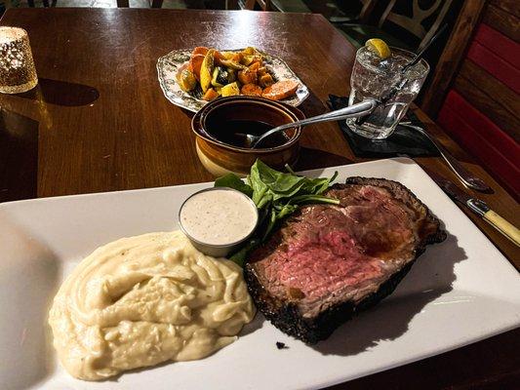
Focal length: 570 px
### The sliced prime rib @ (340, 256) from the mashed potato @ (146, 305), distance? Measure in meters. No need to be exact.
The distance is about 0.15 meters.

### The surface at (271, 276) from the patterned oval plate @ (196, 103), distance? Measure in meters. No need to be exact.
The distance is about 0.22 meters.

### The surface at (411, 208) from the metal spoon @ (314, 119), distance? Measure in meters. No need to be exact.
The distance is about 0.11 meters.

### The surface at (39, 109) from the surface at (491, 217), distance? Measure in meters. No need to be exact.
The distance is about 0.42 meters.

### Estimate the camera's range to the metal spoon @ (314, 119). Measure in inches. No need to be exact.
Around 20 inches.

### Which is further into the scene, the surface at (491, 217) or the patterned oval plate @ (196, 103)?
The patterned oval plate @ (196, 103), I'd say.

